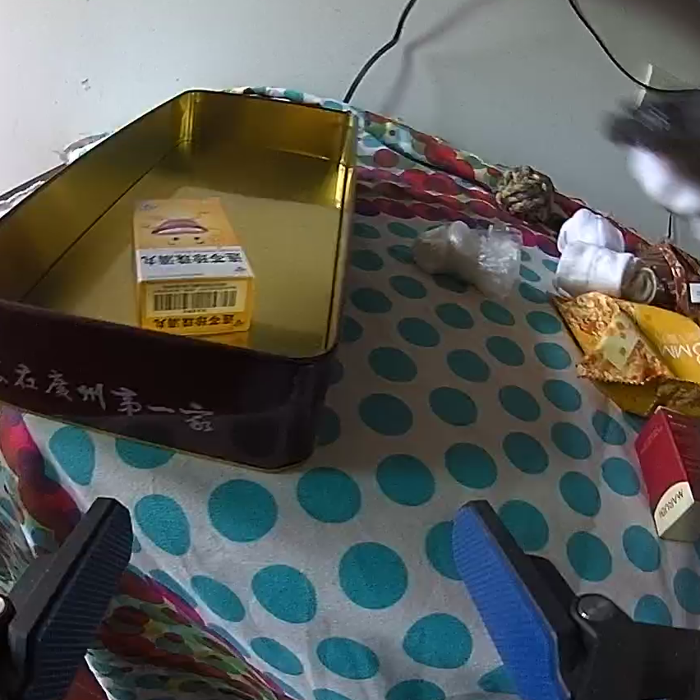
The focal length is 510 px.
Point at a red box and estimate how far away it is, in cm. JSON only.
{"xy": [684, 492], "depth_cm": 17.1}
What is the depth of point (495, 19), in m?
0.420
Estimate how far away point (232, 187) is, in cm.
36.9
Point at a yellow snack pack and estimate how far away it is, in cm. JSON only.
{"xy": [191, 266], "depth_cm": 21.4}
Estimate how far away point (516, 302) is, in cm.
30.9
